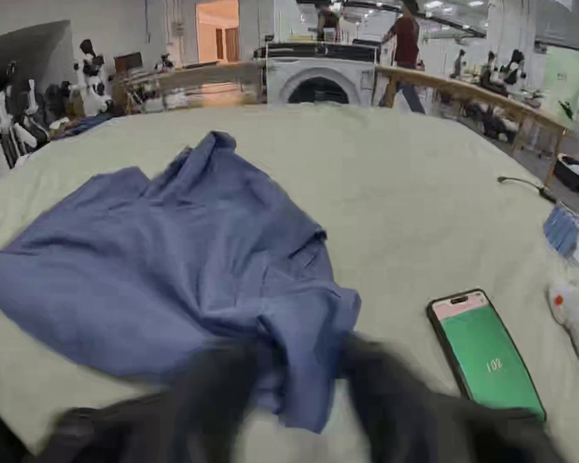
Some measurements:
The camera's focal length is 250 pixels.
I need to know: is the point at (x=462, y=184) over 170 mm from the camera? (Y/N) Y.
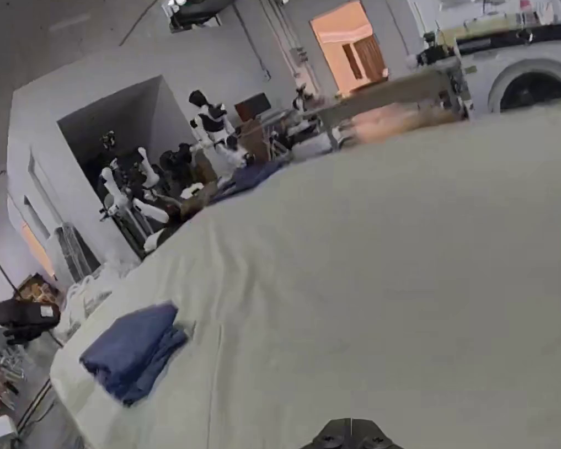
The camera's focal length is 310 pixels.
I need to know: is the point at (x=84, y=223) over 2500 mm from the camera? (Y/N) Y.
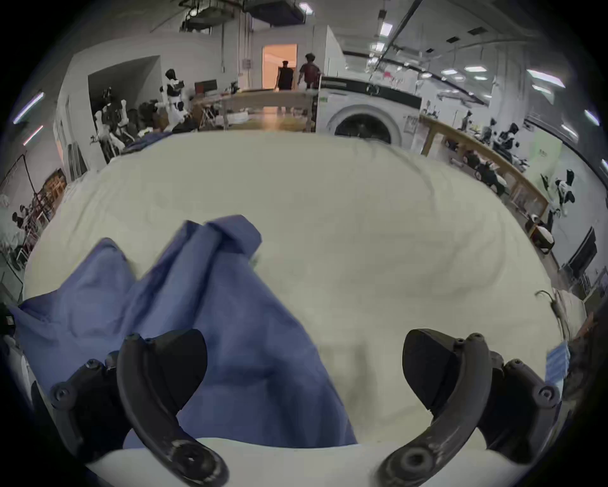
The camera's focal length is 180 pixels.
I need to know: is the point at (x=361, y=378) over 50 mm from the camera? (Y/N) Y.
